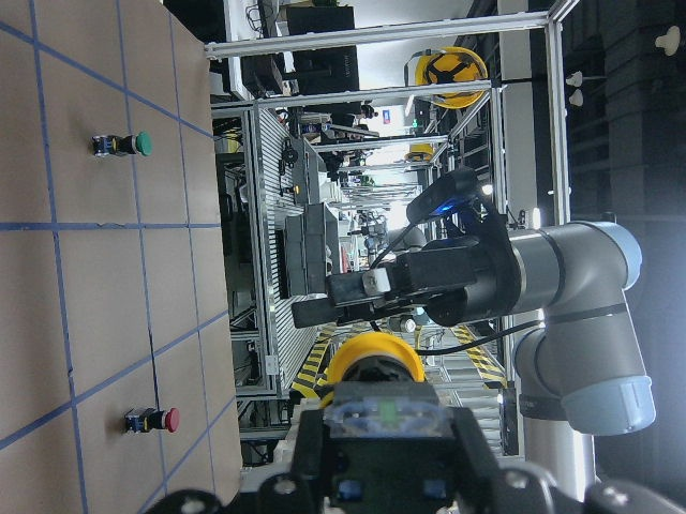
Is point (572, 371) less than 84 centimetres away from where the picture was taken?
yep
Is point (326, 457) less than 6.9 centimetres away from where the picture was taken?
nope
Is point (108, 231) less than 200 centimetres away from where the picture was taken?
yep
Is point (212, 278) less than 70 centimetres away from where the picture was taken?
nope
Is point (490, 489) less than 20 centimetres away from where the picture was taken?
yep
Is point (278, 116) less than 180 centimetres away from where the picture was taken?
nope
